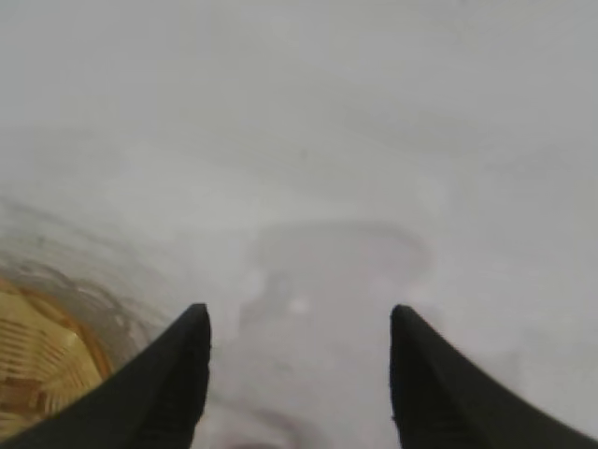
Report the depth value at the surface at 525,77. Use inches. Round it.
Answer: 11
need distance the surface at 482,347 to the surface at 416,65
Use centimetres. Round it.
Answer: 16
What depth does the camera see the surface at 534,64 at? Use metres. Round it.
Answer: 0.27
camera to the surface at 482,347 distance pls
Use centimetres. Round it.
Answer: 25
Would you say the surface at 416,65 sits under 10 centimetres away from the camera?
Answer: Nope.
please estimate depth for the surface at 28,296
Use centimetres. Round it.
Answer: 22
